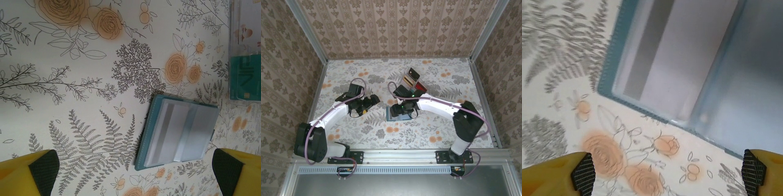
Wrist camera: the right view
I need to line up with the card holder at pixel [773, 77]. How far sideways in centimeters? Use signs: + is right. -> +6.1
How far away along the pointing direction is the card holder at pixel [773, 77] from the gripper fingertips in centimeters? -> 5.2
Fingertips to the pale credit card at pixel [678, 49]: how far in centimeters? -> 7.6
